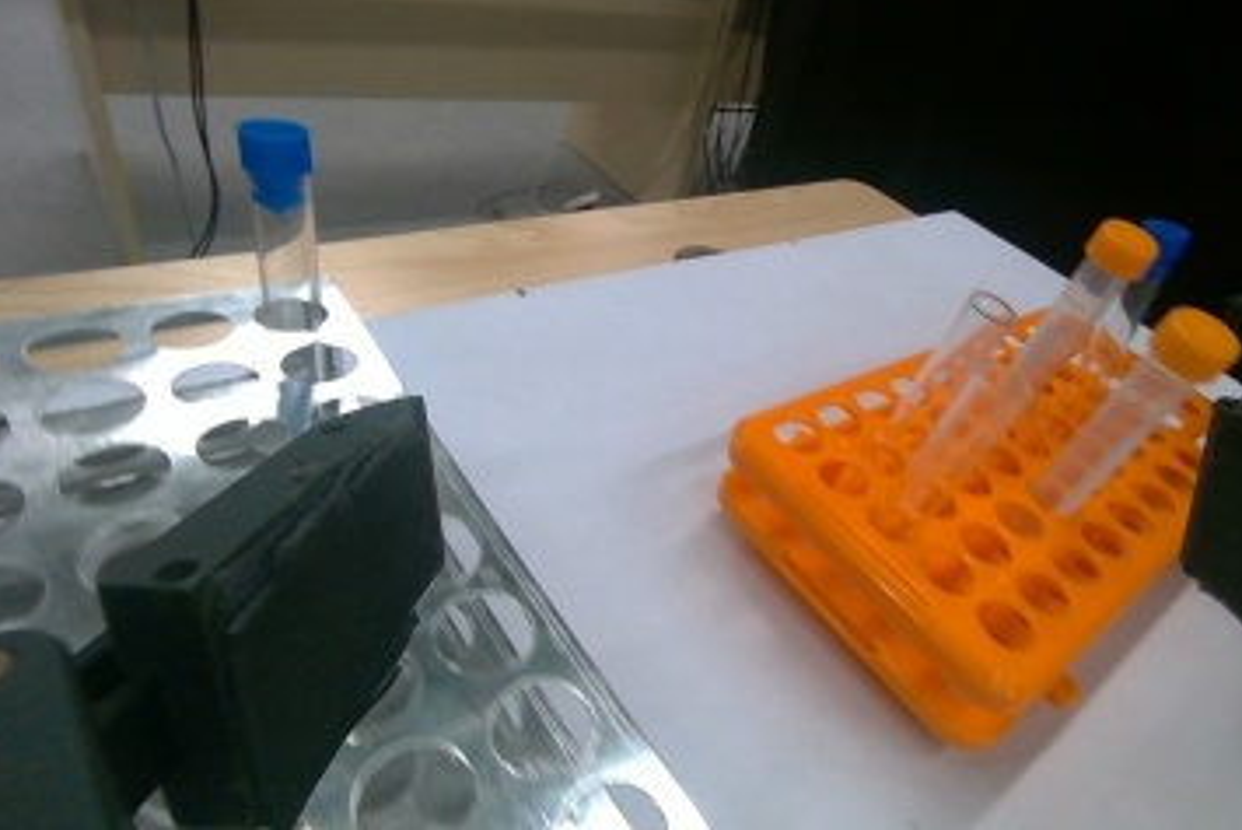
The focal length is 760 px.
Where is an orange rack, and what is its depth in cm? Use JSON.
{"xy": [970, 593], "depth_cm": 22.5}
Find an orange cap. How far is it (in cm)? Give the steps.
Position in the image: (1198, 348)
Edges: (1165, 315), (1219, 369)
Apparent size = √((1219 - 1165)² + (369 - 315)²) = 76 px
Actual size ≈ 2.1 cm
Distance = focal length · actual size / apparent size = 760 · 2.1 / 76 = 21.0 cm
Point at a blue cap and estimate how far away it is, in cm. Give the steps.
Position in the image: (271, 138)
Edges: (274, 120), (274, 211)
Apparent size = 211 - 120 = 91 px
Actual size ≈ 2.3 cm
Distance = focal length · actual size / apparent size = 760 · 2.3 / 91 = 19.2 cm
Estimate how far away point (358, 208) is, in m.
1.739
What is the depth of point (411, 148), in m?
2.027
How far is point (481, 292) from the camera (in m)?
0.406
